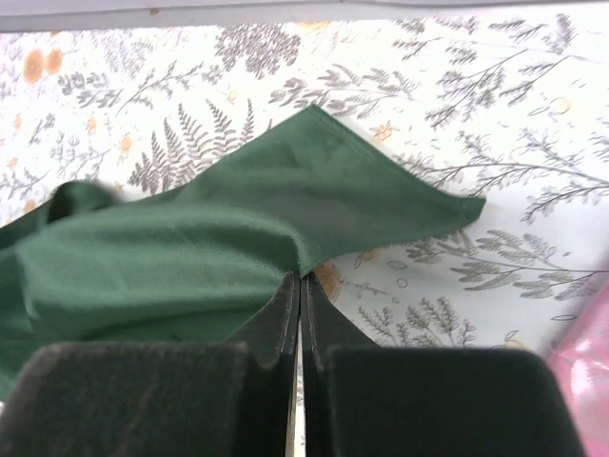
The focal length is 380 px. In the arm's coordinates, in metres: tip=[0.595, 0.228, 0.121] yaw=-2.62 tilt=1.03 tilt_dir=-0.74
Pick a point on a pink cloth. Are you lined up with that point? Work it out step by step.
Pink cloth: pixel (580, 361)
Where the gripper would land if it went straight down: (374, 274)
Offset right in the image ≈ 0.105 m
Offset up in the image ≈ -0.040 m
Image right, in the arm's axes = (cos(yaw), sin(yaw)) = (cos(-2.62), sin(-2.62)) = (-0.867, -0.498)
Image up, in the arm's axes = (-sin(yaw), cos(yaw)) = (0.498, -0.867)
Move = offset right × image right + offset up × image up = 0.105 × (-0.867, -0.498) + (-0.040) × (0.498, -0.867) = (-0.111, -0.018) m
New position = tip + move = (0.595, 0.228) + (-0.111, -0.018) = (0.484, 0.210) m
Length of the move = √((-0.111)² + (-0.018)²) = 0.112 m
Lined up (within 0.02 m)? 0.112 ≥ 0.02, so no
